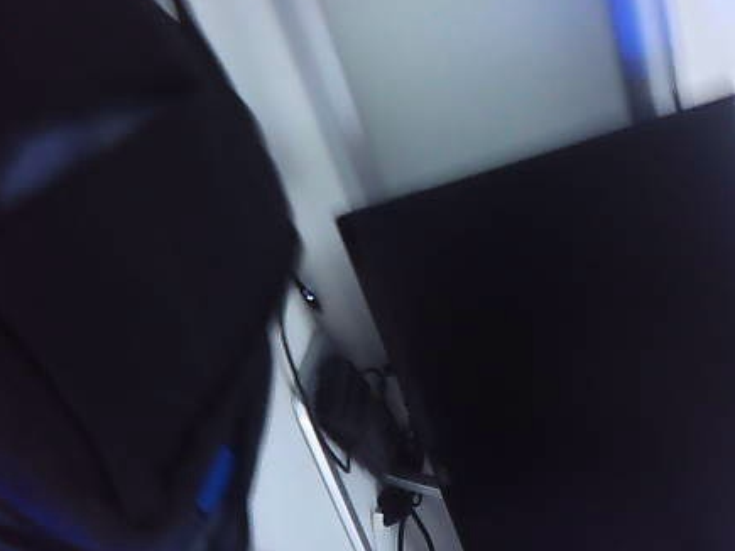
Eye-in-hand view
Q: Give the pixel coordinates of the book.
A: I don't see a book.
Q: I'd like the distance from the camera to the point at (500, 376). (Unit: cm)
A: Approx. 66.4 centimeters
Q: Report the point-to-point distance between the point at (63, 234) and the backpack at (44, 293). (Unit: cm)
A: Approx. 3.6 centimeters
